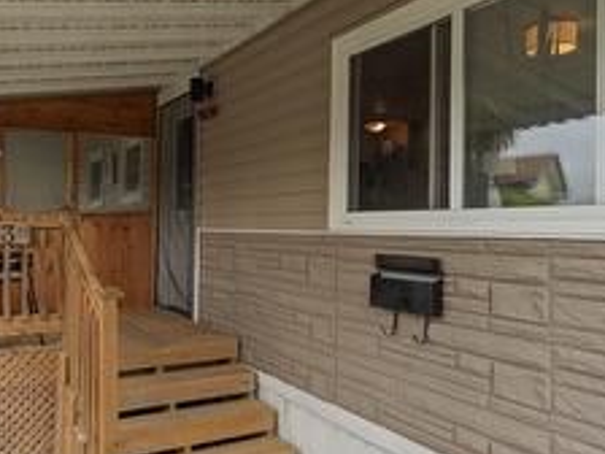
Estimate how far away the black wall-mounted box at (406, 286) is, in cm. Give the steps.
Endpoints: (368, 285), (444, 285)
True size ≈ 35.4 cm
Apparent size = 444 - 368 = 76 px
Focal length ≈ 660 px
Depth = focal length × true size / apparent size = 660 × 35.4 / 76 = 307.4 cm
